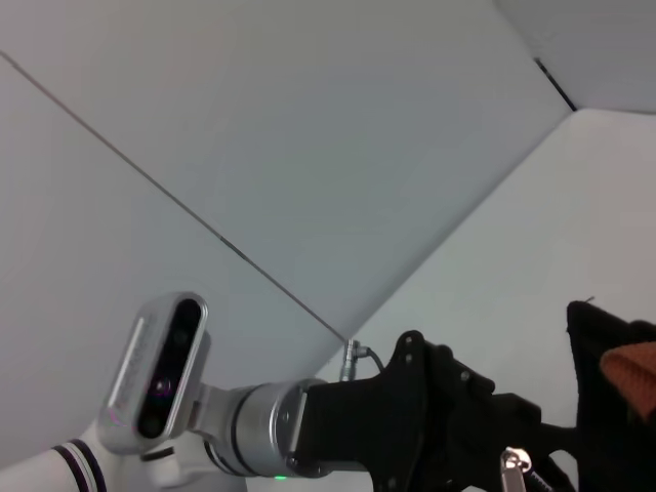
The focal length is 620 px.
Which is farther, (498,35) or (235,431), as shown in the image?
(498,35)

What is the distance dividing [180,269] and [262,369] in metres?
0.158

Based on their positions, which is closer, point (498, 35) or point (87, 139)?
point (87, 139)

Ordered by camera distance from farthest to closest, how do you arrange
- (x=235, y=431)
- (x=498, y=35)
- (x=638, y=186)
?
(x=498, y=35)
(x=638, y=186)
(x=235, y=431)

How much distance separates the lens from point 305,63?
64.5 cm

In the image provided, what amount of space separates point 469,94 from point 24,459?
63.1cm

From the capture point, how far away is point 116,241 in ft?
2.087

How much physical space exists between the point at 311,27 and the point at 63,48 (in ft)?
0.778

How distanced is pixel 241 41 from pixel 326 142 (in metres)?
0.135

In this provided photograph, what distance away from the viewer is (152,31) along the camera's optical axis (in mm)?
594

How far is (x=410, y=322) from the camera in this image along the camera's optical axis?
0.718 meters

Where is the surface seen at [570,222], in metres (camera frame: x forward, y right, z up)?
(0.633, 0.239, 0.025)

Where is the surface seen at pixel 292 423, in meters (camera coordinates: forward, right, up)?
(0.303, -0.021, -0.086)

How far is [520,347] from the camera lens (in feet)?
1.847

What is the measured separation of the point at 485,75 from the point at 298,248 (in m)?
0.289

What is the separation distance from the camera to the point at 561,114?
755 millimetres

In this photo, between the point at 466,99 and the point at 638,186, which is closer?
the point at 638,186

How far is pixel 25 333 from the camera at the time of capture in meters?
0.635

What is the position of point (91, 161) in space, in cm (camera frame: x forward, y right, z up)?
(60.8, -23.7, 8.4)

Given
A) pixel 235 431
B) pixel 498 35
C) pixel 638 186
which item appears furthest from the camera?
pixel 498 35

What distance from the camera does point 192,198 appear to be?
25.43 inches

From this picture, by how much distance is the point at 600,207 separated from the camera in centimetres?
61.7

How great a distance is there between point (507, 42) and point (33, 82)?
496mm
